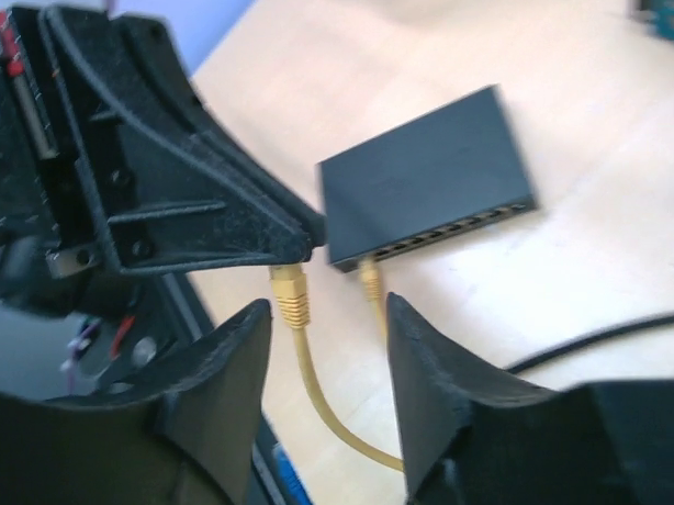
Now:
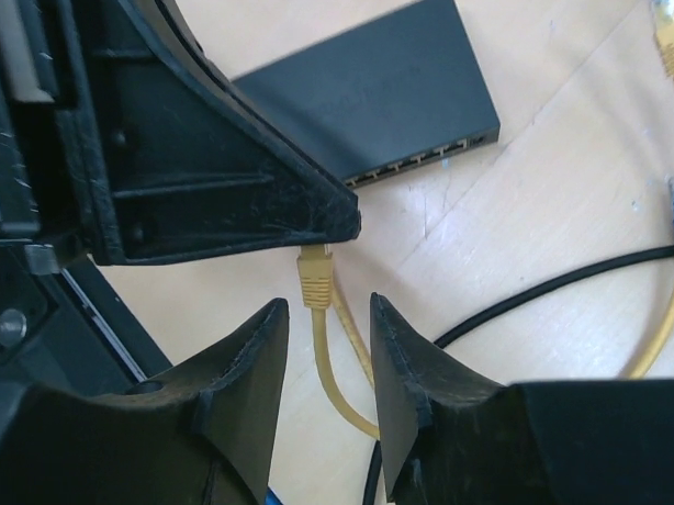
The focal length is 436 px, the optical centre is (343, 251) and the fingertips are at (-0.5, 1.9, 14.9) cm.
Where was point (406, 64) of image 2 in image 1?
[454, 146]
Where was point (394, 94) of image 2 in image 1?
[444, 170]
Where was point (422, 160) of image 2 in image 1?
[470, 225]
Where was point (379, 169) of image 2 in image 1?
[429, 233]
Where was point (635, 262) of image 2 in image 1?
out of view
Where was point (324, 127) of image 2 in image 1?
[384, 199]
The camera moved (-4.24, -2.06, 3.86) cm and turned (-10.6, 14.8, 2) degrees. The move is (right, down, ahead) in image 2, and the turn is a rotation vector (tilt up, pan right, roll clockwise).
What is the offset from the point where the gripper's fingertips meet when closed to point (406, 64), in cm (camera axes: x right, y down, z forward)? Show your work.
Match in image 1: (454, 146)
Lens distortion: small
With the camera's turn undone = (454, 146) rotated by (10.6, -14.8, -2) degrees = (337, 58)
Parallax in x = 337 − 406 = -69 px
Pixels from centre = 337 − 343 = -6 px
Depth = (focal length × move right − pixels from centre × move ahead) / parallax = (436 × (-4.24) − (-6) × 3.86) / (-69) = (-1848.64 − (-23.16)) / (-69) = -1825.48 / (-69) = 26.5 cm
Right of the camera ≈ 3.9 cm
Down from the camera ≈ -11.5 cm
Offset = (right, down, depth) − fingertips = (3.9, -11.5, 26.5) − (-0.5, 1.9, 14.9) = (4.4, -13.4, 11.6) cm
Between the fingers? no
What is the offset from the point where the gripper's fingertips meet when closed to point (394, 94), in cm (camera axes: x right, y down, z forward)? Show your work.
Match in image 1: (444, 170)
Lens distortion: small
With the camera's turn undone = (444, 170) rotated by (10.6, -14.8, -2) degrees = (327, 84)
Parallax in x = 327 − 394 = -67 px
Pixels from centre = 327 − 343 = -16 px
Depth = (focal length × move right − pixels from centre × move ahead) / parallax = (436 × (-4.24) − (-16) × 3.86) / (-67) = (-1848.64 − (-61.76)) / (-67) = -1786.88 / (-67) = 26.7 cm
Right of the camera = (x − centre x) × depth / focal length = (394 − 343) × 26.7 / 436 = 3.1 cm
Down from the camera = (y − centre y) × depth / focal length = (94 − 251) × 26.7 / 436 = -9.6 cm
Offset = (right, down, depth) − fingertips = (3.1, -9.6, 26.7) − (-0.5, 1.9, 14.9) = (3.6, -11.5, 11.8) cm
Between the fingers? no
